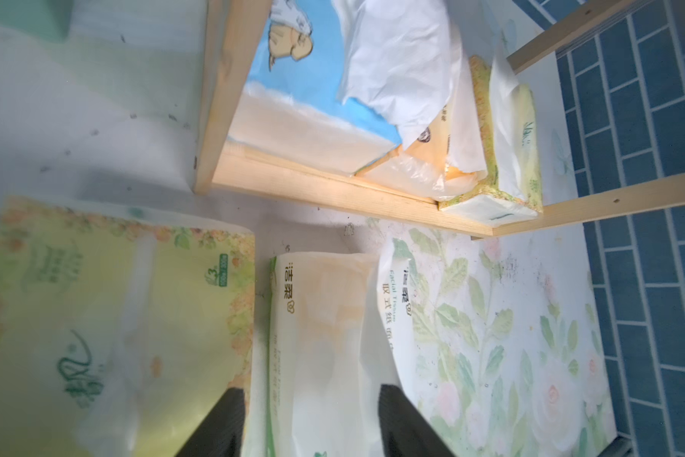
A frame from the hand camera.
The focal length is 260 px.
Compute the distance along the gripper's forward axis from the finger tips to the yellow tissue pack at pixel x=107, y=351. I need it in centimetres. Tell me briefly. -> 1.0 cm forward.
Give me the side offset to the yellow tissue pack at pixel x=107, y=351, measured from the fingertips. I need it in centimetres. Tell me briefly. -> Close to 8.1 cm to the left.
